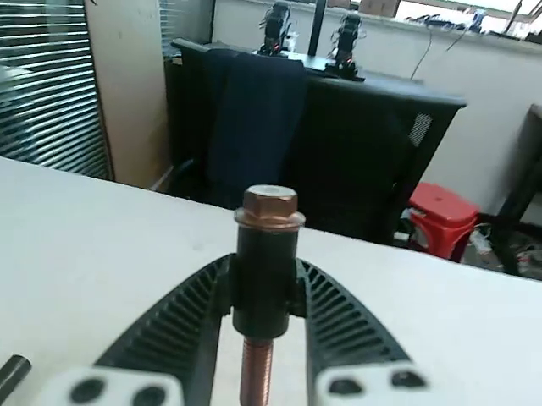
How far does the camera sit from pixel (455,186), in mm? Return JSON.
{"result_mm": 2317}

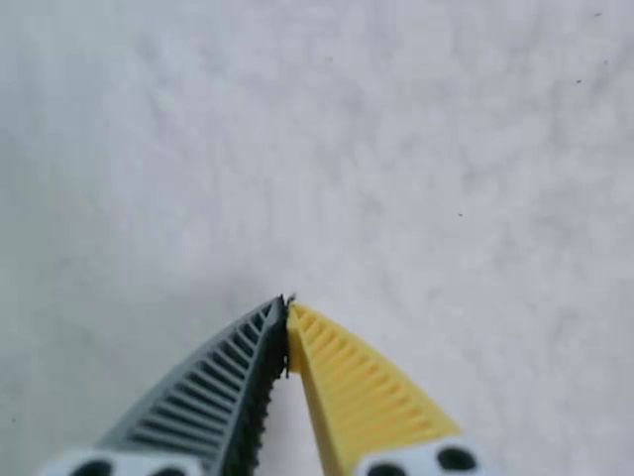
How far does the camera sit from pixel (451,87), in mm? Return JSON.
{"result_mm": 148}

